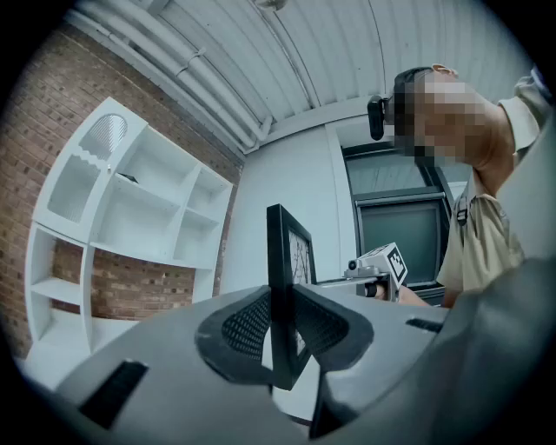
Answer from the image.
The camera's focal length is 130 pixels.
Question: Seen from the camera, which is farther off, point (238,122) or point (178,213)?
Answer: Point (238,122).

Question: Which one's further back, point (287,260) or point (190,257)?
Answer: Point (190,257).

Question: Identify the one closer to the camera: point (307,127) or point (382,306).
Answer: Point (382,306).

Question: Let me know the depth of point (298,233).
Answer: 14.0 centimetres.

